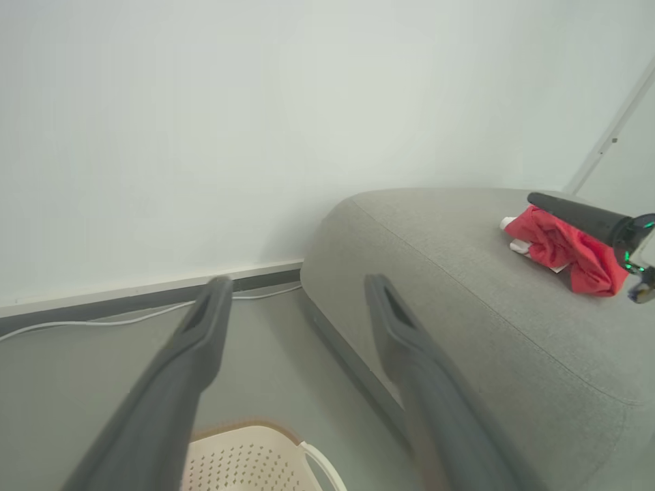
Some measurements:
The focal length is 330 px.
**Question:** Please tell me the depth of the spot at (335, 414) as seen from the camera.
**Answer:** 63.3 centimeters

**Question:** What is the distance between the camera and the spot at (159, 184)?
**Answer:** 56.8 centimeters

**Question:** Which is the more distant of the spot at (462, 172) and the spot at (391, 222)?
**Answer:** the spot at (462, 172)

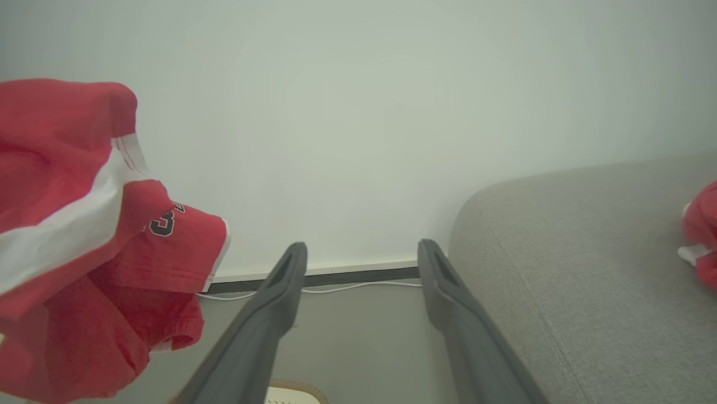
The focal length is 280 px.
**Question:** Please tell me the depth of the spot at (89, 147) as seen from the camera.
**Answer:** 15.3 centimeters

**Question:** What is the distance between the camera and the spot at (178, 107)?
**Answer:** 59.1 centimeters

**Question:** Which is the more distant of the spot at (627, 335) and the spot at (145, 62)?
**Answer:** the spot at (145, 62)

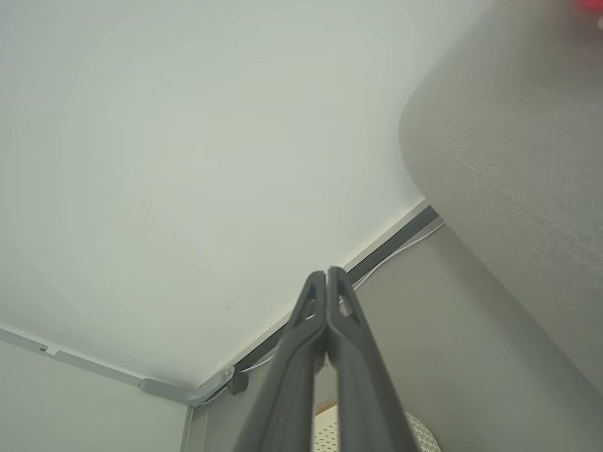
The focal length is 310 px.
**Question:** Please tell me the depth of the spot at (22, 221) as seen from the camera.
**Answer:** 67.1 centimeters

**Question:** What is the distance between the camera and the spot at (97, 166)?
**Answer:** 63.1 centimeters

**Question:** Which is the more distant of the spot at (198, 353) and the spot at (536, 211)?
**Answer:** the spot at (198, 353)

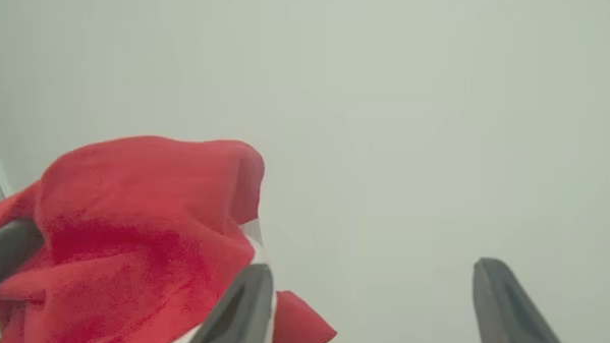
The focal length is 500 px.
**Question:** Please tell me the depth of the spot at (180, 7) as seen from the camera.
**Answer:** 69.9 centimeters

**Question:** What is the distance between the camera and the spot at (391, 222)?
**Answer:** 62.9 centimeters

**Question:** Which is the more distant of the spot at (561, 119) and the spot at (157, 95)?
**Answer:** the spot at (157, 95)

